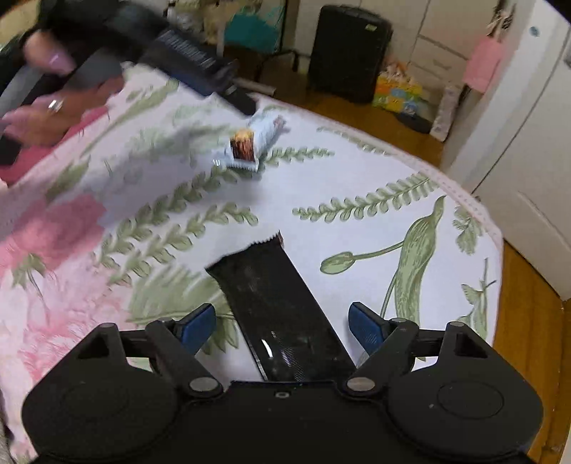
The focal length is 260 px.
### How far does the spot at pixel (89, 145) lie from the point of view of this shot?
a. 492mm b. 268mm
b.

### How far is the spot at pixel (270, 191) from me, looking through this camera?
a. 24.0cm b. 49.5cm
a.

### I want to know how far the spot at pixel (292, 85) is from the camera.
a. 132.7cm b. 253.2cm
a.

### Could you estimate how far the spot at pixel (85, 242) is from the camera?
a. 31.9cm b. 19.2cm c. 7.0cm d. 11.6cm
b.

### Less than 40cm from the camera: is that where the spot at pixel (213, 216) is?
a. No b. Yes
b.

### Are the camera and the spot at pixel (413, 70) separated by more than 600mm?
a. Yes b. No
a.

